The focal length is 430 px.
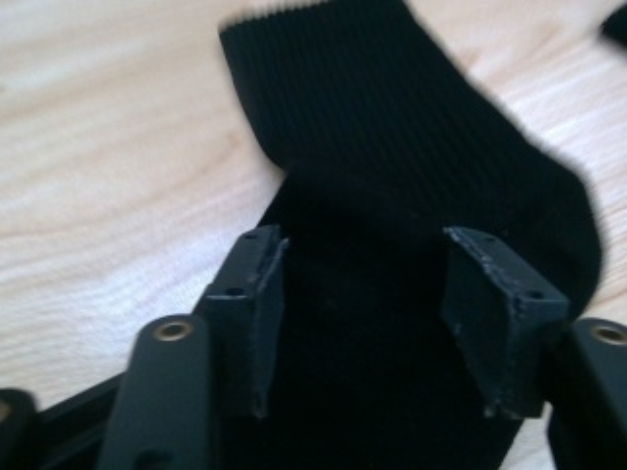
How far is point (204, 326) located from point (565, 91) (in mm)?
147

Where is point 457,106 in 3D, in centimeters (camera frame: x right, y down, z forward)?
(4.6, -4.1, 13.3)

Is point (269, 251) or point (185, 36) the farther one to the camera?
point (185, 36)

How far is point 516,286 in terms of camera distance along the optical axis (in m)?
0.072

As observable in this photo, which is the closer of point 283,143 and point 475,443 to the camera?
point 475,443

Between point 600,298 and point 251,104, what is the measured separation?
4.81 inches

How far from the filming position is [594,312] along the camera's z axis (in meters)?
0.106

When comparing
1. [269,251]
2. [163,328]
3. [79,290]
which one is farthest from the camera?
[79,290]

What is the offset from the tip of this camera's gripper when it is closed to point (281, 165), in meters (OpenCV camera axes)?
(-0.023, -0.030, 0.022)

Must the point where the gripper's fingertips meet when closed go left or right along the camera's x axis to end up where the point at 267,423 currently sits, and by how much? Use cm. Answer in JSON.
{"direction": "left", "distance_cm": 2.2}

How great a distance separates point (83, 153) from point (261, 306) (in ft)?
0.347

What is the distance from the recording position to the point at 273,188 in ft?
0.440

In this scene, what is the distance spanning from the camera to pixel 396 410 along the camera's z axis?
8.9cm

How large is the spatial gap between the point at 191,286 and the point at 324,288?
0.044 metres

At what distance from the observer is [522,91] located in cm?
14.8

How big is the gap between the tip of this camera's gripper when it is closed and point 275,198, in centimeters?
3.0

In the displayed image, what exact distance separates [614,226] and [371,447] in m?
0.098

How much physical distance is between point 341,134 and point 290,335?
0.064 m

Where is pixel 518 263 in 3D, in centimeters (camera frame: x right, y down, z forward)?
(4.0, 0.6, 8.1)

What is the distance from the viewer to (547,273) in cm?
9.9

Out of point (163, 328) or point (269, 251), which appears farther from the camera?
point (269, 251)

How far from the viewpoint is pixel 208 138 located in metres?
0.146

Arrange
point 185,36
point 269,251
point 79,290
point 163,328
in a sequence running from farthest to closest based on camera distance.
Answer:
point 185,36 → point 79,290 → point 269,251 → point 163,328

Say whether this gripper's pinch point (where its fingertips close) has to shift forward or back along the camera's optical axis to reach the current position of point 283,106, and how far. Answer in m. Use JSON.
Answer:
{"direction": "forward", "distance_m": 0.027}

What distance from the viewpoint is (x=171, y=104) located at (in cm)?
15.3

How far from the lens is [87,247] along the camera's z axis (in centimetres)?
13.1

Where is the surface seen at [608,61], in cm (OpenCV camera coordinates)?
(10.7, -6.3, 15.1)
